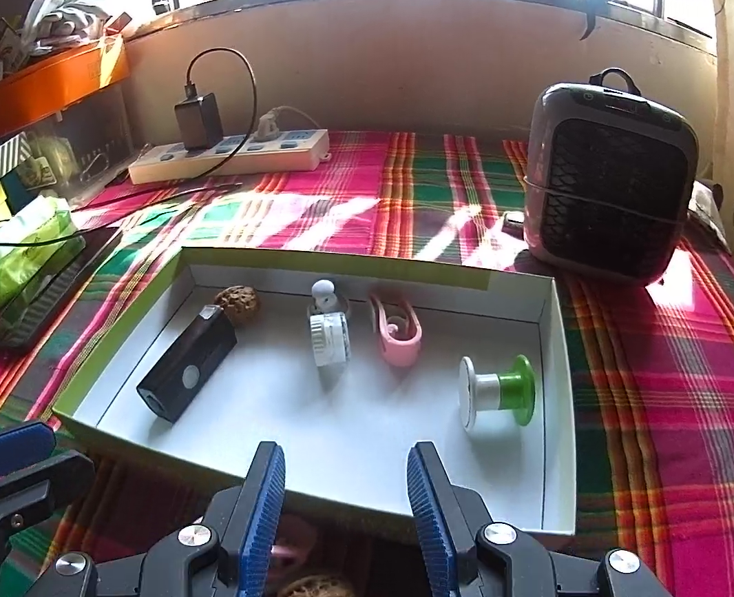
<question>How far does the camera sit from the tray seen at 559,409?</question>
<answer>175 mm</answer>
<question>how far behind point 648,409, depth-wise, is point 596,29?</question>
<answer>225 mm</answer>
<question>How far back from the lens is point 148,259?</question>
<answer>332 mm</answer>
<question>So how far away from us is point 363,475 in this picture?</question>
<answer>179 mm</answer>
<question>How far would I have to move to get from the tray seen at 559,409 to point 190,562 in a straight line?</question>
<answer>166 mm</answer>
